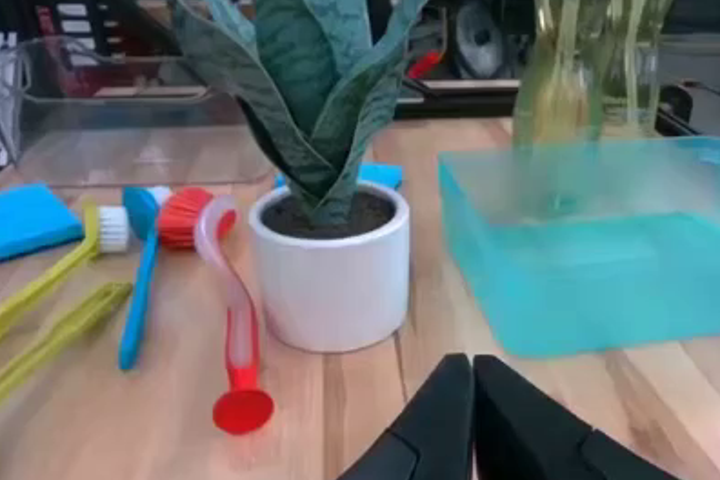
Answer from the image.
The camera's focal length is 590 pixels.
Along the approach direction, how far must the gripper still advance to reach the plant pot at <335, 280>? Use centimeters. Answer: About 21.2cm
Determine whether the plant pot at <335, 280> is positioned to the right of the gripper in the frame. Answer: Nope
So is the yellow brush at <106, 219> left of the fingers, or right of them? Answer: Left
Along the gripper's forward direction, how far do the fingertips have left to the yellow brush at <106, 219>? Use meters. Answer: About 0.328m
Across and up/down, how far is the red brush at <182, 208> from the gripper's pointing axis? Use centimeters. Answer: 19.9cm to the left / 4.8cm down
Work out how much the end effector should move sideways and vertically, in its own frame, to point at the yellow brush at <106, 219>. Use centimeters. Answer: 24.9cm to the left / 5.1cm down
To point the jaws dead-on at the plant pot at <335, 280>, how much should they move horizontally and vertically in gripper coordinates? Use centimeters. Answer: 6.2cm to the left / 5.7cm down
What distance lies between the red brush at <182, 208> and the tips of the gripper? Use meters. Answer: About 0.403m
